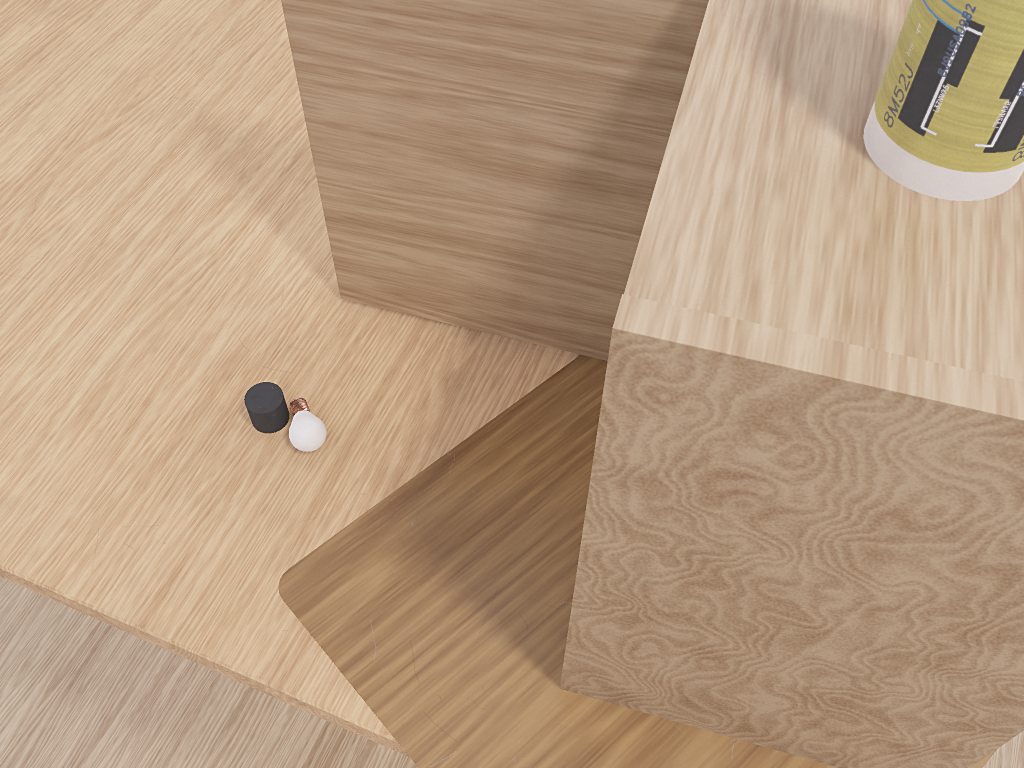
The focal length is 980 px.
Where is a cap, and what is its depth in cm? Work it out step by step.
Location: (267, 407)
Edge pixels: (258, 383), (275, 431)
Apparent span = √((275 − 258)² + (431 − 383)²) = 51 px
True span ≈ 4.0 cm
Depth = focal length × true span / apparent span = 980 × 4.0 / 51 = 76.9 cm
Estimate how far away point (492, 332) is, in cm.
83.4
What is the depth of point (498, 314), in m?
0.813
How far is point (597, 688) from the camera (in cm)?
64.0
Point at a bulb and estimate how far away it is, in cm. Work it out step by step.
Location: (305, 427)
Edge pixels: (308, 406), (308, 451)
Apparent span = 451 − 406 = 45 px
True span ≈ 3.7 cm
Depth = focal length × true span / apparent span = 980 × 3.7 / 45 = 80.6 cm
